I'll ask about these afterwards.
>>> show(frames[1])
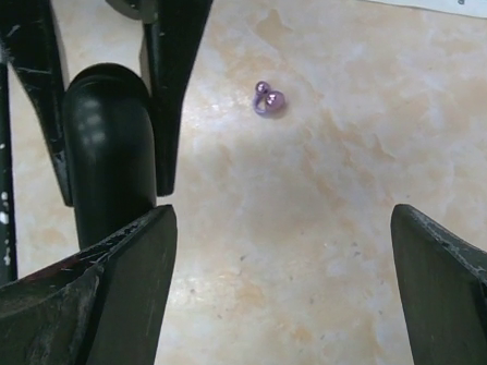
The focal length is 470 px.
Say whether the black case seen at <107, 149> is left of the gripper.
Yes
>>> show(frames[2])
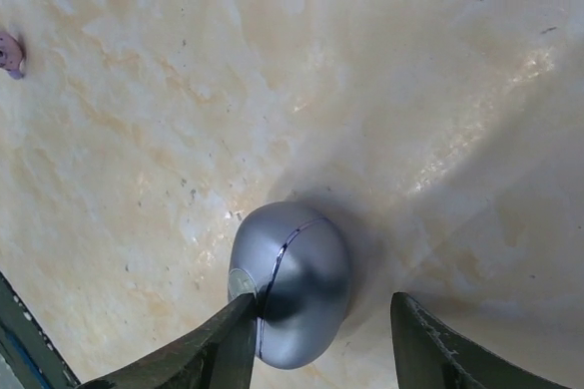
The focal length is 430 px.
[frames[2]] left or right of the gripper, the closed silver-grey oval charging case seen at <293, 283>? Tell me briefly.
My answer: left.
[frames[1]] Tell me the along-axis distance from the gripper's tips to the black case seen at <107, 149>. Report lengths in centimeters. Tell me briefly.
Looks like 0.5 cm.
